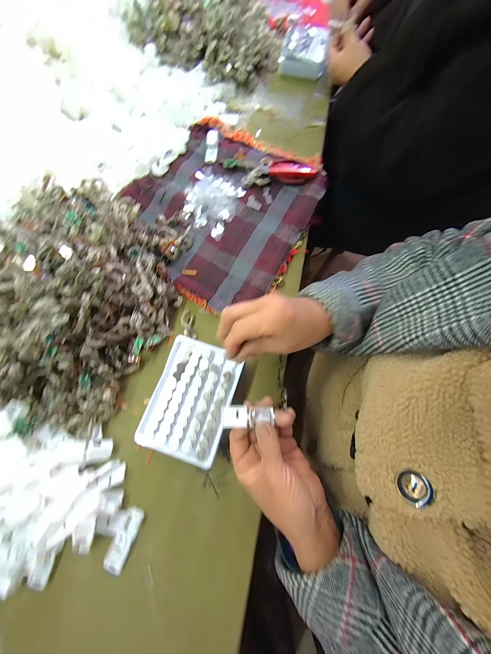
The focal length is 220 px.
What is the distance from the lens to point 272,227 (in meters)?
0.364

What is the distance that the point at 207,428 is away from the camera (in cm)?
25.7

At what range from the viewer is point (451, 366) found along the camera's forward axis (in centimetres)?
16.5

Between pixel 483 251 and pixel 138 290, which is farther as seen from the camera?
pixel 138 290

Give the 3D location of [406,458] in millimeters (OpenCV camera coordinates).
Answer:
(127, 104, 177)

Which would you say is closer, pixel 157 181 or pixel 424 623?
pixel 424 623

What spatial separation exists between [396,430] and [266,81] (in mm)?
748

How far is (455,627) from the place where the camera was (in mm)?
137

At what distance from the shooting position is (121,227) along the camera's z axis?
0.899 feet

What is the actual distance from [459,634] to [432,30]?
0.727 m

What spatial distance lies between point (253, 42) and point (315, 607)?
3.046 feet

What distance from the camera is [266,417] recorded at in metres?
0.240

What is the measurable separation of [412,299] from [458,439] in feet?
0.393

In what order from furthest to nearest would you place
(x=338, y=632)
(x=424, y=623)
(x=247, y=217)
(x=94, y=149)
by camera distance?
(x=94, y=149)
(x=247, y=217)
(x=338, y=632)
(x=424, y=623)

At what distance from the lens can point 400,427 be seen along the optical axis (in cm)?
18.1

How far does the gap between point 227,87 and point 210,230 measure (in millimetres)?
386

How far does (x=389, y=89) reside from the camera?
0.385 meters

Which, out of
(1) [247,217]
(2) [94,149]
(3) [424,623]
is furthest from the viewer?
(2) [94,149]

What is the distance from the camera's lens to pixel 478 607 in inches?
5.33

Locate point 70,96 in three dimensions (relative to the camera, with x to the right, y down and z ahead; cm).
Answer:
(-33.7, -44.2, 43.0)

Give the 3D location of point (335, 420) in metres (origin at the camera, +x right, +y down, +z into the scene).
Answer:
(0.127, 0.133, 0.317)

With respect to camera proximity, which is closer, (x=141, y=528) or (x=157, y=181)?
(x=141, y=528)

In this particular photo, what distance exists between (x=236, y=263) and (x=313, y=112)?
0.434m
